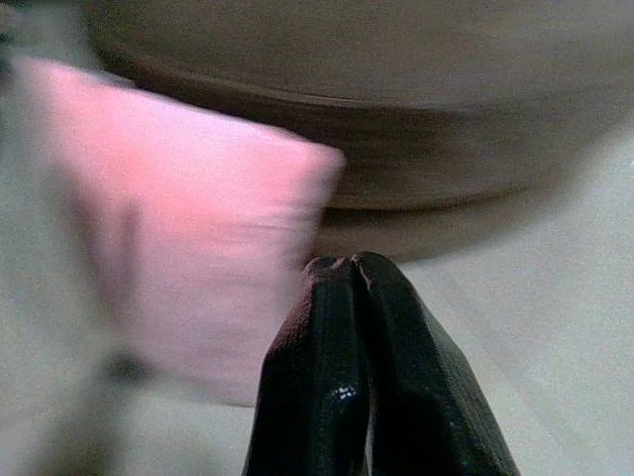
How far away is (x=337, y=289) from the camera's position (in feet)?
0.244

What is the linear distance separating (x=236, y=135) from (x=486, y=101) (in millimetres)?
191

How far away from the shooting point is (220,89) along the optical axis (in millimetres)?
329

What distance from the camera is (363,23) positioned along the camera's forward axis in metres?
0.294

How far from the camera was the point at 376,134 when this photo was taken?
1.082 ft

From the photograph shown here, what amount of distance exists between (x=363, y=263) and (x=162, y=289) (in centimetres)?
30.1

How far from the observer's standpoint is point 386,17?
0.960 ft

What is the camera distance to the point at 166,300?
35.2 cm

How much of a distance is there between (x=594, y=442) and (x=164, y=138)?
1.870ft

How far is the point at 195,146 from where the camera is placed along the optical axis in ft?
0.944

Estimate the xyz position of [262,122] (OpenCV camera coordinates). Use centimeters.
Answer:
(-4.6, -9.3, 33.3)

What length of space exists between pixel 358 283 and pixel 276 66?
0.267 metres

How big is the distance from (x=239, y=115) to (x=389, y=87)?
12.6 centimetres

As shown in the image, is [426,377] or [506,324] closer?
[426,377]

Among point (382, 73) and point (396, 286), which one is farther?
point (382, 73)

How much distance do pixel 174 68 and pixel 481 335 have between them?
1.602 ft

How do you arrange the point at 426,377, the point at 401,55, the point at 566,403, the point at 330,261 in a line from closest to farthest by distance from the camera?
1. the point at 426,377
2. the point at 330,261
3. the point at 401,55
4. the point at 566,403

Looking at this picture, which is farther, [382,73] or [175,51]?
[175,51]

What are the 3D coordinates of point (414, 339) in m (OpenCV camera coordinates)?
(0.016, 0.017, 0.065)

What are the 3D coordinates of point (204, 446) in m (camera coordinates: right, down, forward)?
(-0.136, 0.255, 0.482)

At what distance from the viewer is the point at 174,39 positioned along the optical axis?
33.4 cm

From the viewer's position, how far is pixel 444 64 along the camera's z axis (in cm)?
29.1

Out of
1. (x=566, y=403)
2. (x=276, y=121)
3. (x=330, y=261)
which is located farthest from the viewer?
(x=566, y=403)
